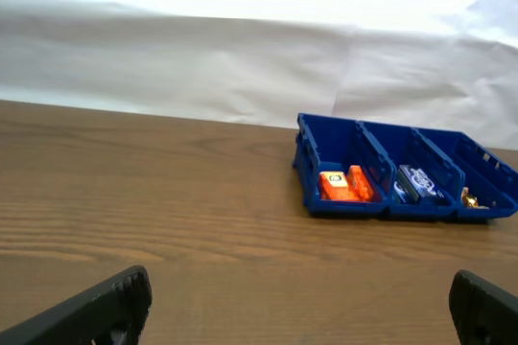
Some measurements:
<question>Where does the blue three-compartment tray near (x=340, y=143) sit, left or right, with respect to the gripper?</question>
<answer>right</answer>
<question>How far ahead, along the approach direction, is the blue three-compartment tray near (x=340, y=143) from the gripper fingers?</question>
<answer>415 mm</answer>
